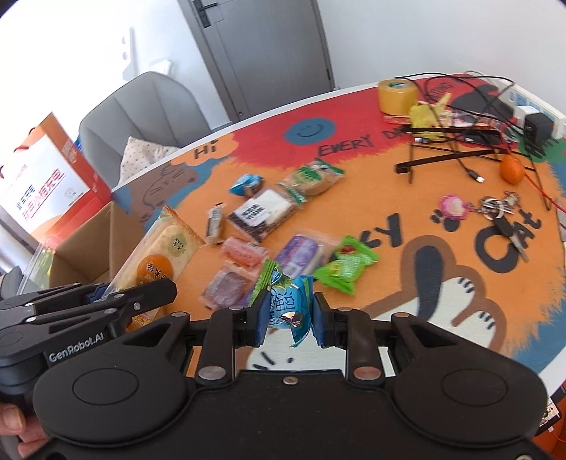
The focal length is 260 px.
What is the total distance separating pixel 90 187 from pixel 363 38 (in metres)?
1.38

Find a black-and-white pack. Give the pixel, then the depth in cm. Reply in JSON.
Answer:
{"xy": [263, 212], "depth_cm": 32.1}

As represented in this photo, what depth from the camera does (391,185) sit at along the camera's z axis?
33.5cm

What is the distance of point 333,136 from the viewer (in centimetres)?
42.9

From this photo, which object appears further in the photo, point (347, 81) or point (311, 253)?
point (347, 81)

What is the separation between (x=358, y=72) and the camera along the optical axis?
4.406 ft

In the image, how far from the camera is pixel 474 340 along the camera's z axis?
7.79 inches

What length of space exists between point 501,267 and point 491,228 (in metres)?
0.06

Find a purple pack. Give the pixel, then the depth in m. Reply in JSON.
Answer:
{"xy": [300, 253], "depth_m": 0.270}

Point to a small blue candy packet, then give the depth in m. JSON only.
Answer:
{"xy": [285, 309], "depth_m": 0.126}

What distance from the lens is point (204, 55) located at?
1441 millimetres

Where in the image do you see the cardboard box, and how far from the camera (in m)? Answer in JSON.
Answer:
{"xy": [85, 247], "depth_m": 0.320}

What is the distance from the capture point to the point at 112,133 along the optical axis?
0.75m

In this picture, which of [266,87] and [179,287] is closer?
[179,287]

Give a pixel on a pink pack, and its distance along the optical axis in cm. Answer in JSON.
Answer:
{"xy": [244, 253], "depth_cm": 30.3}

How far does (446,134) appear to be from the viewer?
366mm

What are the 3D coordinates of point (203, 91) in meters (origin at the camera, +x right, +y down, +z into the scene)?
(-0.634, -1.030, 1.644)

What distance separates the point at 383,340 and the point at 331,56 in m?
2.03

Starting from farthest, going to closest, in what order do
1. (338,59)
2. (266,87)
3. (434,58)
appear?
(266,87)
(338,59)
(434,58)

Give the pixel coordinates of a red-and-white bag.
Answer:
(46, 177)

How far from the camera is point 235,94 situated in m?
1.73

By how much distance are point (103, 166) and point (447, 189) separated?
964 mm

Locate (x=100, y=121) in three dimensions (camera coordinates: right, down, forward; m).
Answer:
(-0.687, -0.401, 0.706)
